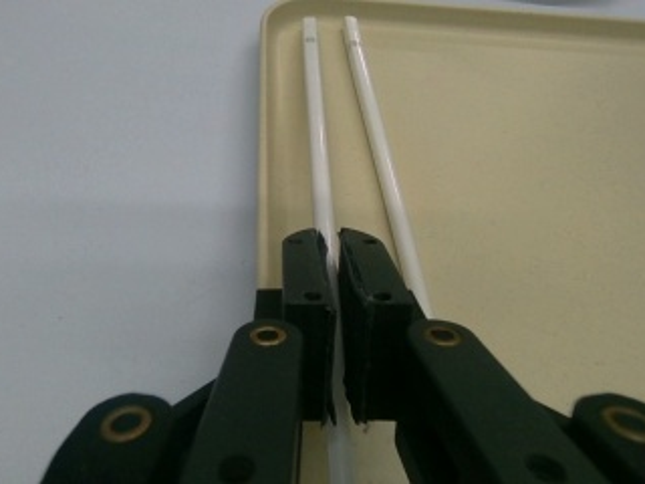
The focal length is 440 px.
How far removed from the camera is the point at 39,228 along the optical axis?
0.413ft

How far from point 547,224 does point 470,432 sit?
127 millimetres

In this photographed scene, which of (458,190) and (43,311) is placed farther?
(458,190)

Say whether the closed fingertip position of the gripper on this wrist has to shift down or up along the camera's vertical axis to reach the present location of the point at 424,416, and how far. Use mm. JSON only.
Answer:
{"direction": "down", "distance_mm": 20}

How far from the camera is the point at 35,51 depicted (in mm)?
185

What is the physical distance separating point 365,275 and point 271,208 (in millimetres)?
67

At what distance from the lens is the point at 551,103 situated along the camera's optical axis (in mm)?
214

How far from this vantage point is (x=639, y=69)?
0.250 meters

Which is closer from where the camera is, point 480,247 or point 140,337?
point 140,337

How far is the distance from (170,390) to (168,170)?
0.078 metres

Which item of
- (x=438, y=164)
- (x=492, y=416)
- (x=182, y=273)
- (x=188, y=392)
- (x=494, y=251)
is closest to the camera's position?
(x=492, y=416)

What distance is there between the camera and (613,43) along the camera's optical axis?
0.261m

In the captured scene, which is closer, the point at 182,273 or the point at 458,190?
the point at 182,273

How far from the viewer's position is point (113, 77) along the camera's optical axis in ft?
0.592

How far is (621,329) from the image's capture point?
13.6 cm

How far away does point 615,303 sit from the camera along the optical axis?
0.466ft

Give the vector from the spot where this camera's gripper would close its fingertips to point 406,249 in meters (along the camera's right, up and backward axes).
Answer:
(0.026, 0.004, -0.026)

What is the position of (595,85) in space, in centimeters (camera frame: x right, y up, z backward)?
(13.7, 7.9, -23.1)

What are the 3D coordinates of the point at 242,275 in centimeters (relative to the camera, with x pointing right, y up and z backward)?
(-2.4, -1.0, -13.0)

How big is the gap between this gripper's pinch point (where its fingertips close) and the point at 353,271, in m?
0.030

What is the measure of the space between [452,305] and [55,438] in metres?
0.108

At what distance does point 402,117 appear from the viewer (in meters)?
0.189

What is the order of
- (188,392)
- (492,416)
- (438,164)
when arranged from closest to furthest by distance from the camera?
(492,416), (188,392), (438,164)

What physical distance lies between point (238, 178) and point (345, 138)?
0.047 meters

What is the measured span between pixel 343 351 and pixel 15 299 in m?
0.092

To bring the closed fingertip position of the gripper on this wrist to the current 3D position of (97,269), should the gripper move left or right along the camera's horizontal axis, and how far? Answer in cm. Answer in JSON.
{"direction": "left", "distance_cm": 6.5}

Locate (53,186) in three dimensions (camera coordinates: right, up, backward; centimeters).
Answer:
(-8.9, 1.8, -13.7)
